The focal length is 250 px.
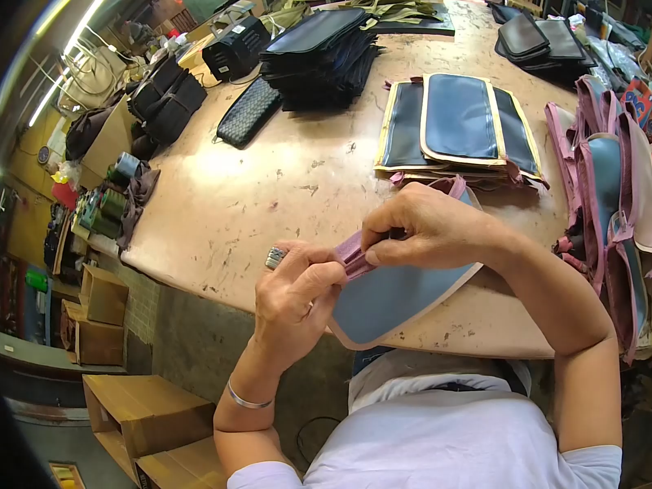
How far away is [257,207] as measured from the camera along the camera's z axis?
418 millimetres

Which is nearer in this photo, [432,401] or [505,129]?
[432,401]

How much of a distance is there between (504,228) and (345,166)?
0.951 feet

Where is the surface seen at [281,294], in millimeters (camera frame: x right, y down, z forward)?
(-31, 34, 170)

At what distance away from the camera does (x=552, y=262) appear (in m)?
0.136

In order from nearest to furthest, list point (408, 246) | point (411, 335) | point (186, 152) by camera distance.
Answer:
point (408, 246) < point (411, 335) < point (186, 152)

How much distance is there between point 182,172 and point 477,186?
63.4 cm

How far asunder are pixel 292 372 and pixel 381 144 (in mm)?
1030

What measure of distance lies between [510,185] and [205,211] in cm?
53.5

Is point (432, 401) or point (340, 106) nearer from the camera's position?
point (432, 401)

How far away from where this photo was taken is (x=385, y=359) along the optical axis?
1.274ft

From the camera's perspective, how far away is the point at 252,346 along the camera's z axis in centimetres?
20.6

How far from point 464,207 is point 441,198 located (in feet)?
0.058

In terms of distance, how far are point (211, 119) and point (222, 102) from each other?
2.66 inches

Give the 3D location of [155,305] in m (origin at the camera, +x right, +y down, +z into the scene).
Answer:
(-1.221, 0.414, 1.425)

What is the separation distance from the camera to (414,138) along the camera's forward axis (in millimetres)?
340

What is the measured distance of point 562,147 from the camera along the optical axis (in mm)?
240

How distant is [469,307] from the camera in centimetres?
27.3

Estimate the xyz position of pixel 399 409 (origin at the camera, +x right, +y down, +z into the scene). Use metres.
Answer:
(0.074, 0.180, 0.221)

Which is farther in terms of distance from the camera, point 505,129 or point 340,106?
point 340,106

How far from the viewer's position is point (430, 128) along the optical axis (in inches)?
12.47

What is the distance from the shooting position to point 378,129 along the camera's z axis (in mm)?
395

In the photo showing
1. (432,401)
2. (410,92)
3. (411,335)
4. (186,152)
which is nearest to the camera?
(432,401)
